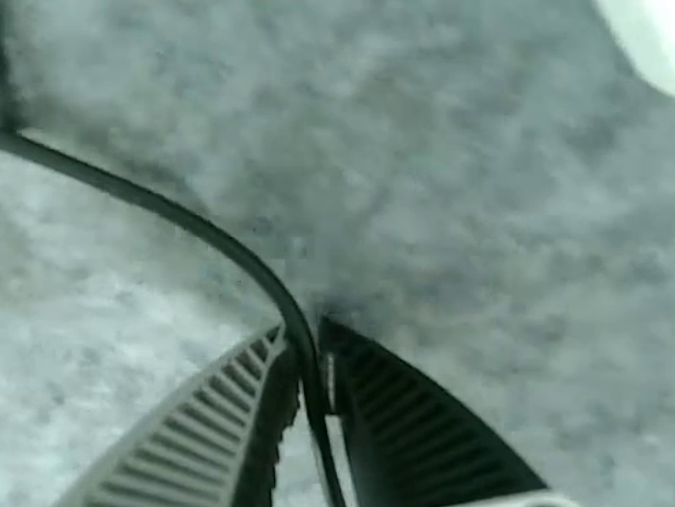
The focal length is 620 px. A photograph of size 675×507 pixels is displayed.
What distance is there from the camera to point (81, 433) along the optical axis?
5.20 inches

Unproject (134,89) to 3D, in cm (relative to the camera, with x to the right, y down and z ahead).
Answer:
(-3.3, -2.7, 10.2)

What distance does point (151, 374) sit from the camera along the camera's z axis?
0.126 metres

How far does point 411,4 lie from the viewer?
9.6 centimetres

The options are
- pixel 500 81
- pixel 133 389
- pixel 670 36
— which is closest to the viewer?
pixel 670 36

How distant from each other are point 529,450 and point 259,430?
0.069m

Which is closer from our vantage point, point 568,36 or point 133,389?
point 568,36

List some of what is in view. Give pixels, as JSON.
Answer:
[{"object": "black cord", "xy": [141, 199]}]

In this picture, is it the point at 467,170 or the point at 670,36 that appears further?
the point at 467,170

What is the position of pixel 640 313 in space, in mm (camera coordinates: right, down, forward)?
(59, 12, 119)

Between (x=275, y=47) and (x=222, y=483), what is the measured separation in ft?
0.213

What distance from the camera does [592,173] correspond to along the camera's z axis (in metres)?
0.107

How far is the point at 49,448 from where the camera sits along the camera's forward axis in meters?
0.134

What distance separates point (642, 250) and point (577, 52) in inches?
1.57

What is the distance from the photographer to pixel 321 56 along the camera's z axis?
0.099 m

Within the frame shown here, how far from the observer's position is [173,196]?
0.110 meters

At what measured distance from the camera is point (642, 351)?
4.85 inches

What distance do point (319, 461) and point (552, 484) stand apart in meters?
0.054
